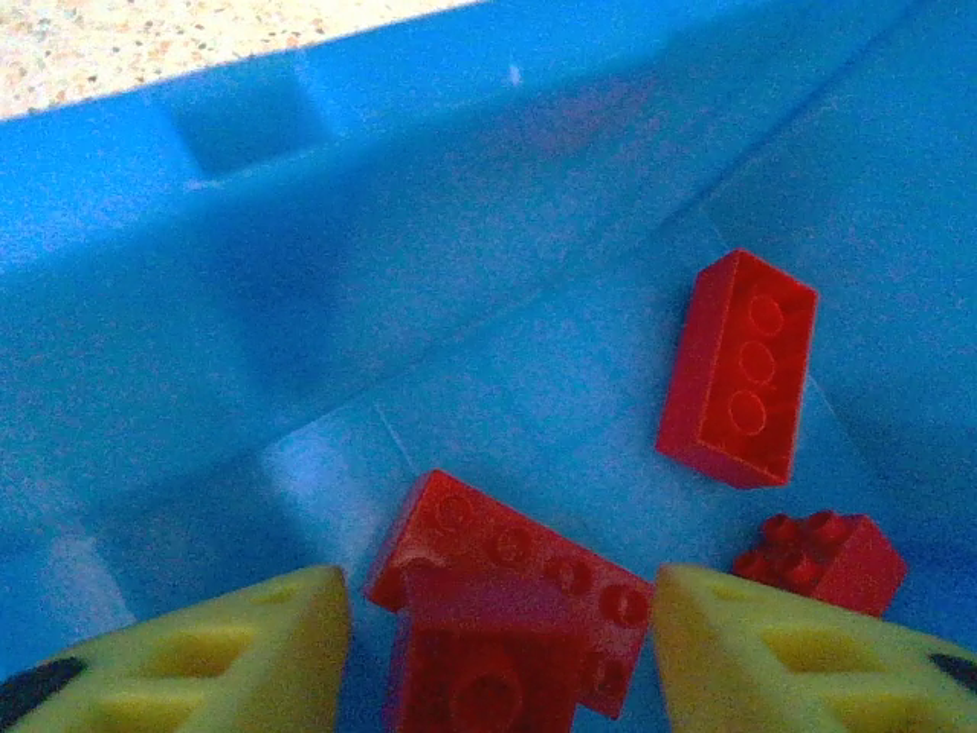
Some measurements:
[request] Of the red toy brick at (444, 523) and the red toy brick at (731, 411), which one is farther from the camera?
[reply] The red toy brick at (731, 411).
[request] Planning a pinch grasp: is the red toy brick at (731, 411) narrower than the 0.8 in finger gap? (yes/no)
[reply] No.
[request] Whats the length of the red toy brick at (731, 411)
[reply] 3 in.
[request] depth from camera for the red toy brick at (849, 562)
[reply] 6 in.
